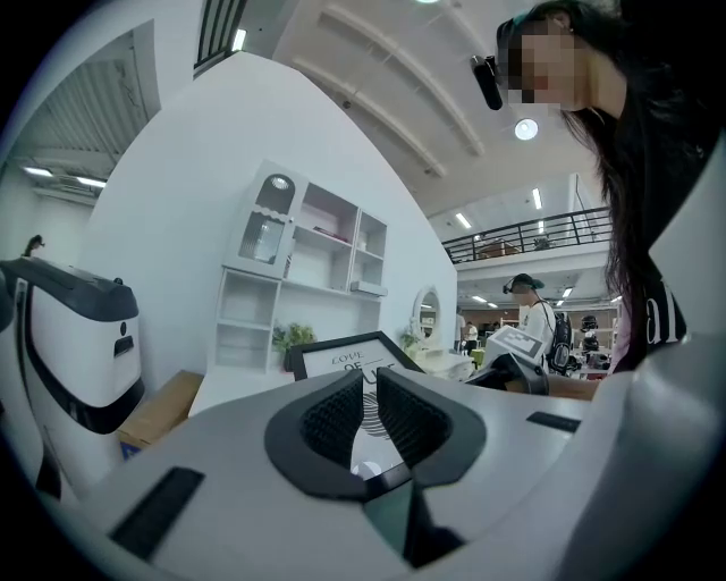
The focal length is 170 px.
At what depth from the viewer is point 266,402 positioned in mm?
64

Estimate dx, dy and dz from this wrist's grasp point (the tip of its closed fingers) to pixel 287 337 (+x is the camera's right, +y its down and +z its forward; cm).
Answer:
(-49.3, 25.8, 89.9)

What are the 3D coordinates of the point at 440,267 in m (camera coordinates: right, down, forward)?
(1.150, -0.320, 2.442)

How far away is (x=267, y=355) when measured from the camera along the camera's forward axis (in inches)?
31.79

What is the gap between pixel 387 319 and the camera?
1.667 metres

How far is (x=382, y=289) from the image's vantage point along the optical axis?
1198mm

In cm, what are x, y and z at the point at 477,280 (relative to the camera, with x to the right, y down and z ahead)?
(299.5, -20.3, 407.6)

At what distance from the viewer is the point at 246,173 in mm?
967

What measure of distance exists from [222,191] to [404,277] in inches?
71.55

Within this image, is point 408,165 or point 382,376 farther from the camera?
point 408,165

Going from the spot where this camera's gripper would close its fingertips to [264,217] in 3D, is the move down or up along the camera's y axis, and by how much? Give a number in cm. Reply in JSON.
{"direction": "up", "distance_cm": 44.4}

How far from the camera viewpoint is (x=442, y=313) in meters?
2.359

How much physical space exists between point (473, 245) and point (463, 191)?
1.592 metres

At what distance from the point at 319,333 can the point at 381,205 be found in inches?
57.21

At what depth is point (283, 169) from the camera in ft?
2.886

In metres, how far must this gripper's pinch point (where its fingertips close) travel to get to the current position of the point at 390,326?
1.634

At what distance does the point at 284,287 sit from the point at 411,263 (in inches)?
56.72

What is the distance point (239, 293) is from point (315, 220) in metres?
0.772

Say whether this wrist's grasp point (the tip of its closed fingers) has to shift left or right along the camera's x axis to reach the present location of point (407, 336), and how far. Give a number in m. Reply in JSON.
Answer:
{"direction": "right", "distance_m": 0.454}

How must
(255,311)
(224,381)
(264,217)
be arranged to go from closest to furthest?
(224,381), (264,217), (255,311)

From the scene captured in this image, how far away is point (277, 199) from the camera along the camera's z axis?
86.3cm

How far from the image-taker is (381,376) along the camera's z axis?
0.098 meters

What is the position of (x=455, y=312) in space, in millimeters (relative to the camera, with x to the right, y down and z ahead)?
(1518, 403, 2644)

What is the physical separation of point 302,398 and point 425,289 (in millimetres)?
2134

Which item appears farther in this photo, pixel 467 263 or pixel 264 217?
pixel 467 263

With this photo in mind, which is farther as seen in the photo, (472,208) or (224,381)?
(472,208)

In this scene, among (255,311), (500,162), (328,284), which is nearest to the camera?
(255,311)
